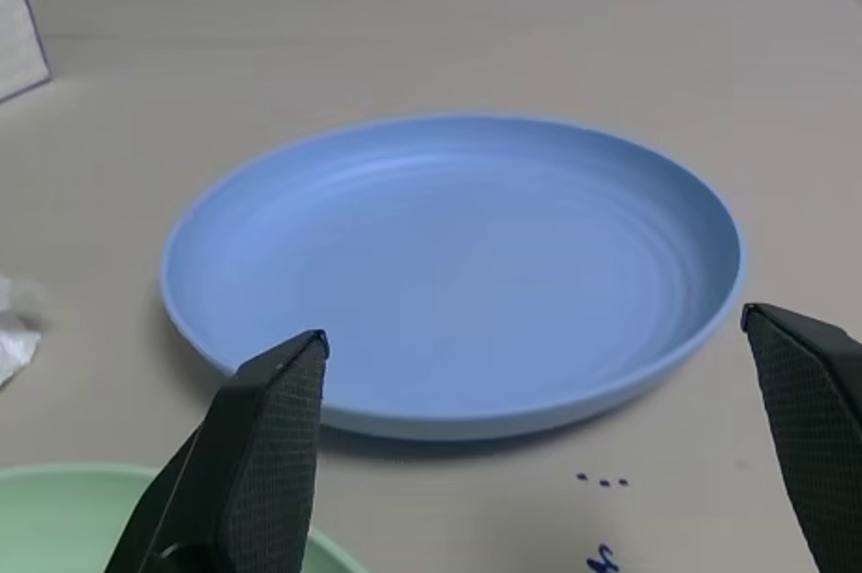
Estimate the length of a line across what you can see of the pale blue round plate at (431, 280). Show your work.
Actual size ≈ 17.9 cm
Endpoints: (162, 295), (746, 263)
Size in pixels = √((746 − 162)² + (295 − 263)²) = 585 px
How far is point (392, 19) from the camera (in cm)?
54.9
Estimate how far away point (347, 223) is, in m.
0.287
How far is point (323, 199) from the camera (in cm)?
29.9
